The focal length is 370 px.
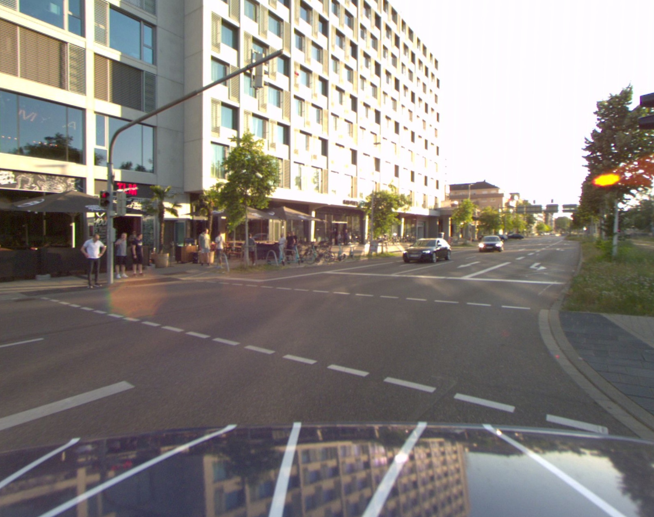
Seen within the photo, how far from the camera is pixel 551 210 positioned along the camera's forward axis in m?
76.8

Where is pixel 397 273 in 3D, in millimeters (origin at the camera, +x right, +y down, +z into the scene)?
(3047, 628, 16741)

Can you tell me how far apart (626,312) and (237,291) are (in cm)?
952

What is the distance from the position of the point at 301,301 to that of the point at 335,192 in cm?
2861

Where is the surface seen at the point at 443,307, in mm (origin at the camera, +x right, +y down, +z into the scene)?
(2609, 1081, 8724)

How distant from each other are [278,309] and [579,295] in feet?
22.7

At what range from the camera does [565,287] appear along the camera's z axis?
11753mm

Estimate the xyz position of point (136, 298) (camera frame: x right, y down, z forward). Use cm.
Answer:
(-561, 118, 1049)

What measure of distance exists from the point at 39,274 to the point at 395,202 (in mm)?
22536

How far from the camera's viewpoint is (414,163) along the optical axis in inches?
2101

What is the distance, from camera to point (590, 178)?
1782 cm

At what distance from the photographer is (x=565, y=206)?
7578cm

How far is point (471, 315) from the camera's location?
7884mm

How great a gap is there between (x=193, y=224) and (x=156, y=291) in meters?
13.9

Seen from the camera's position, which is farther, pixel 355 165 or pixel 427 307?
pixel 355 165

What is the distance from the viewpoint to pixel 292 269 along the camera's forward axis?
62.8 feet

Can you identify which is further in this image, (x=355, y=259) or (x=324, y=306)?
(x=355, y=259)

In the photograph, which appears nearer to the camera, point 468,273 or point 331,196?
point 468,273

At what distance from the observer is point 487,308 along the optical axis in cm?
853

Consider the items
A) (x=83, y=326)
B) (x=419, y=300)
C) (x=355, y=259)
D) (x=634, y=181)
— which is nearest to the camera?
(x=83, y=326)

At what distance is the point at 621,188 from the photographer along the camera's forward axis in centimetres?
1725

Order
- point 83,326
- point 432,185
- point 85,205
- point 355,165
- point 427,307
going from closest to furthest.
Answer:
point 83,326
point 427,307
point 85,205
point 355,165
point 432,185

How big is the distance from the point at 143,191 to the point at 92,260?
1141 cm
